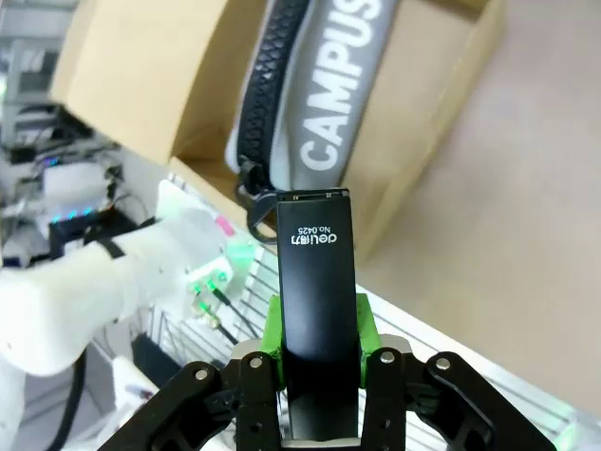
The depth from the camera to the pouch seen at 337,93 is 259 millimetres.
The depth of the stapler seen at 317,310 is 115 millimetres.
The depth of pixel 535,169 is 225 millimetres.
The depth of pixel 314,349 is 114 millimetres.
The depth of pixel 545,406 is 374 millimetres.
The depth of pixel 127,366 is 694 millimetres.
